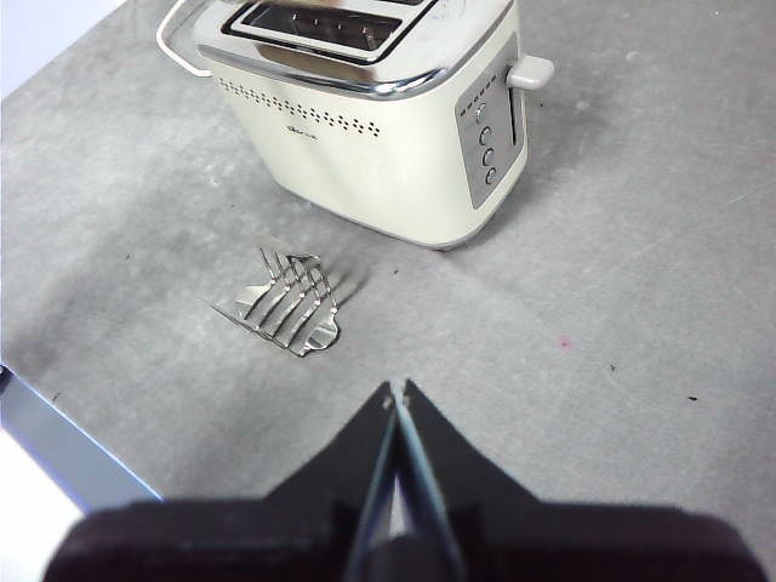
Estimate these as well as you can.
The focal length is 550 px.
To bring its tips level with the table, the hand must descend 0.27 m.
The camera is 0.38 m above the table.
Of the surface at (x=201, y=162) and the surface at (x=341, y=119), the surface at (x=341, y=119) is higher.
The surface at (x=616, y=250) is 0.00 m above the table.
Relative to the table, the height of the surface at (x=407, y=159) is 0.12 m.
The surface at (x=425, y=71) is 0.18 m above the table.
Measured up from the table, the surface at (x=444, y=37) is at 0.18 m.
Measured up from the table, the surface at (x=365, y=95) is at 0.17 m.
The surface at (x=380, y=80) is 0.18 m above the table.
